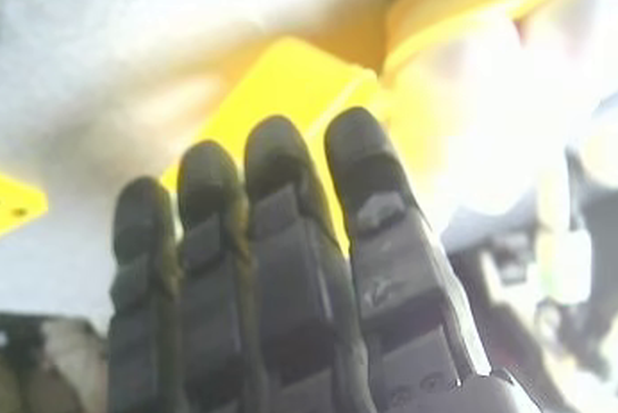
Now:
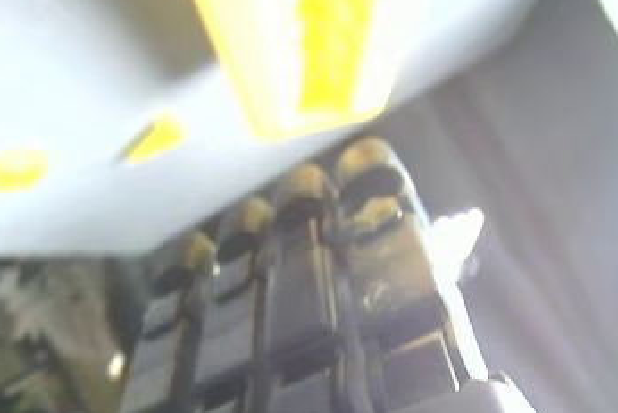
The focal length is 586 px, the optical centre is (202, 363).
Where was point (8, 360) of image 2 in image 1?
[64, 395]
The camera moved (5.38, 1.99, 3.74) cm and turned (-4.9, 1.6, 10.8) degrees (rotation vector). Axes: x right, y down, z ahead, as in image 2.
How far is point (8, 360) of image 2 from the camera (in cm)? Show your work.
In image 1: (64, 395)
Lens distortion: small
Without the rotation = (64, 395) rotated by (4.9, -1.6, -10.8) degrees = (51, 372)
Disparity in x = 51 - 8 = 43 px
Pixels from centre = 51 - 202 = -151 px
Depth = (focal length * move right - pixels from centre * move ahead) / disparity = (586 * 5.38 - (-151) * 3.74) / 43 = (3152.68 - (-564.74)) / 43 = 3717.42 / 43 = 86.5 cm
